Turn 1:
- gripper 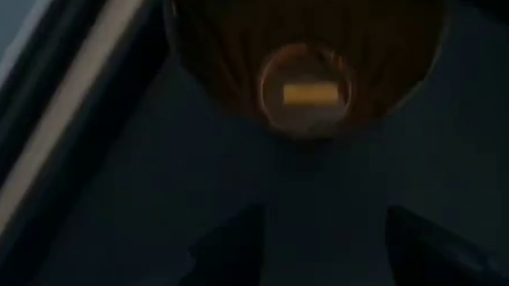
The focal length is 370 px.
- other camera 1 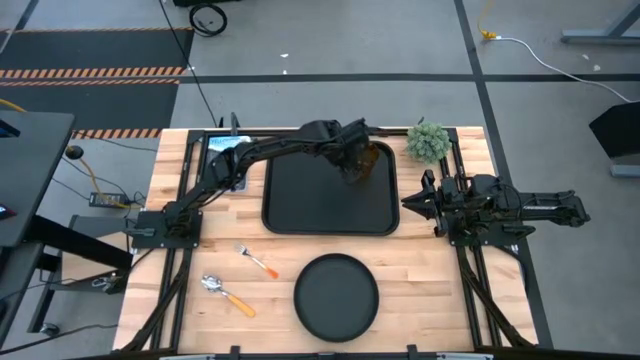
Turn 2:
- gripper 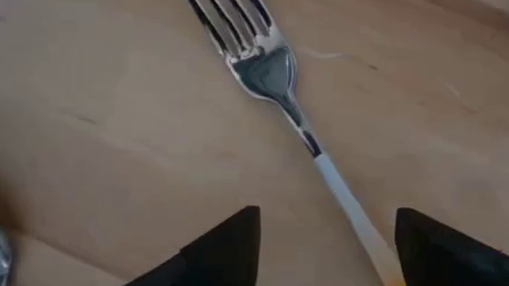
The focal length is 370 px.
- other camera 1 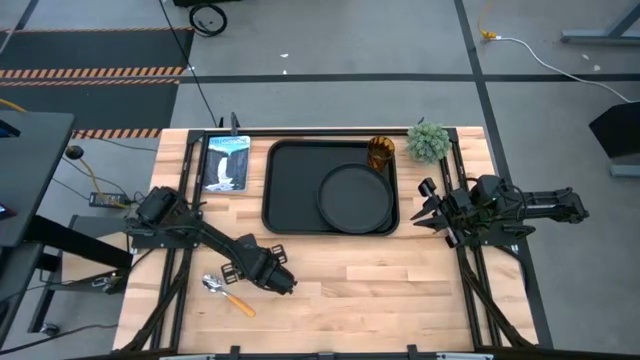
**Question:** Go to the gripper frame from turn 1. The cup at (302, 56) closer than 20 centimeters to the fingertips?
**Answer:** Yes

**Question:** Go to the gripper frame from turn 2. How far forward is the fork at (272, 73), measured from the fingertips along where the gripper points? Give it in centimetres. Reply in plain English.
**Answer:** About 3.5 centimeters along the axis.

